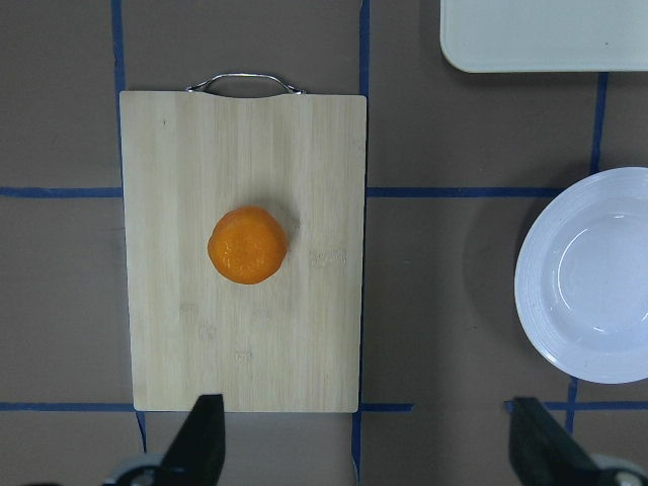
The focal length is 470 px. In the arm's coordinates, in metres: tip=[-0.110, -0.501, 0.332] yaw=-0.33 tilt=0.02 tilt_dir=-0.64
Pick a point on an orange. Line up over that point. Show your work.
Orange: at (248, 242)
Spot straight below the gripper: (336, 262)
Gap right in the picture ≈ -0.080 m
Gap up in the picture ≈ 0.031 m
Picture right, in the arm's axes = (cos(yaw), sin(yaw)) = (cos(-0.33), sin(-0.33)) = (0.946, -0.324)
Picture up, in the arm's axes = (-sin(yaw), cos(yaw)) = (0.324, 0.946)
Move = gap right * picture right + gap up * picture up = -0.080 * (0.946, -0.324) + 0.031 * (0.324, 0.946) = (-0.066, 0.055) m
Goal = tip + move = (-0.110, -0.501) + (-0.066, 0.055) = (-0.176, -0.446) m
Length of the move = sqrt((-0.066)^2 + 0.055^2) = 0.086 m
Lined up before moving (within 0.02 m)? 0.086 >= 0.02, so no
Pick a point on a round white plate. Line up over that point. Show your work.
Round white plate: at (581, 272)
Spot straight below the gripper: (336, 262)
Gap right in the picture ≈ 0.260 m
Gap up in the picture ≈ -0.017 m
Picture right, in the arm's axes = (cos(yaw), sin(yaw)) = (cos(-0.33), sin(-0.33)) = (0.946, -0.324)
Picture up, in the arm's axes = (-sin(yaw), cos(yaw)) = (0.324, 0.946)
Move = gap right * picture right + gap up * picture up = 0.260 * (0.946, -0.324) + (-0.017) * (0.324, 0.946) = (0.240, -0.100) m
Goal = tip + move = (-0.110, -0.501) + (0.240, -0.100) = (0.130, -0.601) m
Length of the move = sqrt(0.240^2 + (-0.100)^2) = 0.260 m
Lined up before moving (within 0.02 m)? 0.260 >= 0.02, so no
